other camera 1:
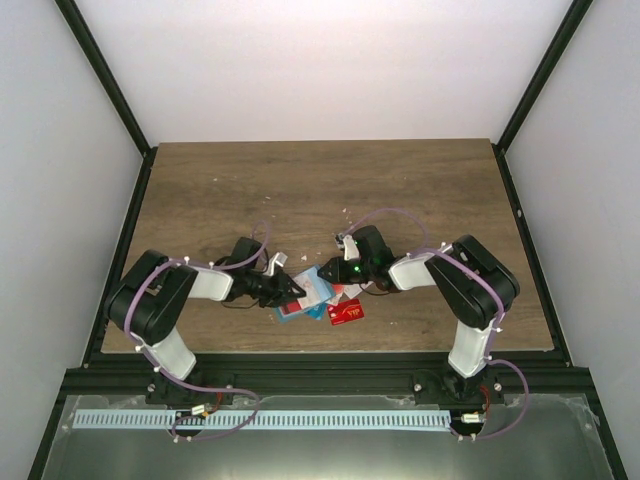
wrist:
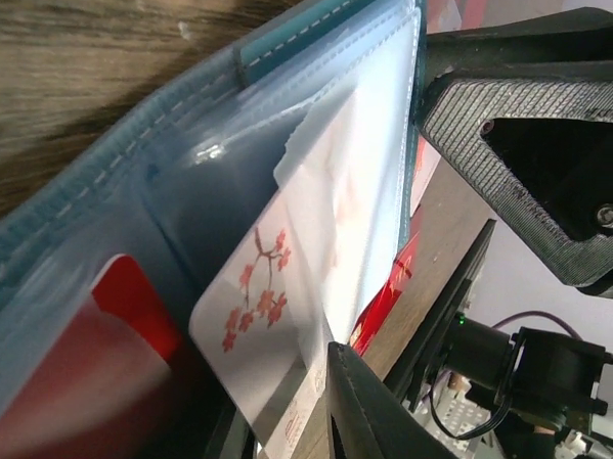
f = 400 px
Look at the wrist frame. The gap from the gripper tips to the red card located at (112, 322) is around 5 centimetres.
